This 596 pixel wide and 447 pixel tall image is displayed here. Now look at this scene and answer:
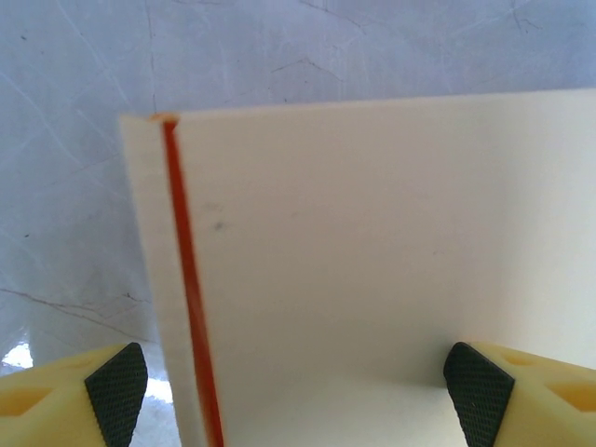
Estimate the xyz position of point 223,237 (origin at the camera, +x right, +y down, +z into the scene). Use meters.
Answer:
(-0.016, 0.003, 0.087)

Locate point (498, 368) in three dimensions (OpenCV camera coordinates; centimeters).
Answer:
(4.1, 2.9, 7.3)

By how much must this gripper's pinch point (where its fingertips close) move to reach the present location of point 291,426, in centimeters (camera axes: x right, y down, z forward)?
(-0.1, 1.7, 0.1)

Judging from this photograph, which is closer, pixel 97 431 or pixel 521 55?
pixel 97 431

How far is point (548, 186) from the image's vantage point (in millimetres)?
103

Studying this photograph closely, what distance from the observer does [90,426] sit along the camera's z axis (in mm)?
70

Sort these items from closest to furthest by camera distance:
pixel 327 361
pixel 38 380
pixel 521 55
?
pixel 38 380 → pixel 327 361 → pixel 521 55

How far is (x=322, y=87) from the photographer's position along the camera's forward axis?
0.105 metres

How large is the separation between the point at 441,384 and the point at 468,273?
0.102 feet

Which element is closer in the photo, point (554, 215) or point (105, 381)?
point (105, 381)

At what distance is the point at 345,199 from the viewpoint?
0.089 meters

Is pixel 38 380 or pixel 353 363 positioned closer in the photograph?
pixel 38 380

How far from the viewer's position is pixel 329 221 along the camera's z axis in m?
0.089

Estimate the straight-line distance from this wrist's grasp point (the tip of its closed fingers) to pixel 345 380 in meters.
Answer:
0.014

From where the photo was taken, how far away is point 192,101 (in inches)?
3.69

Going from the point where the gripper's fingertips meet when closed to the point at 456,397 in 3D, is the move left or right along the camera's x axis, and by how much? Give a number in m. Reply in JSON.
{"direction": "right", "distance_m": 0.040}

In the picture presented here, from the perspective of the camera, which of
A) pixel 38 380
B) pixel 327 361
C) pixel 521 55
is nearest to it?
pixel 38 380

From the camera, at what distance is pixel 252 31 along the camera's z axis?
0.095m

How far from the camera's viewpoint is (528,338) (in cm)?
10.8

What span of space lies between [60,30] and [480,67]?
0.402 ft

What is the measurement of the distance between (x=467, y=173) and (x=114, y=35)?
94mm

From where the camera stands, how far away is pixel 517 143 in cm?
9.9

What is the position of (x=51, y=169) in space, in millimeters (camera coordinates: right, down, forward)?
(-58, -13, 86)

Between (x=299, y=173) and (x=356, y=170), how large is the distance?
0.046 feet

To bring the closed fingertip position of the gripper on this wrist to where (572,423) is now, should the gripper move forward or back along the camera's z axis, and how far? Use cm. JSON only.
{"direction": "back", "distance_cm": 3.7}

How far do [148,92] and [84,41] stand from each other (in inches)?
0.67
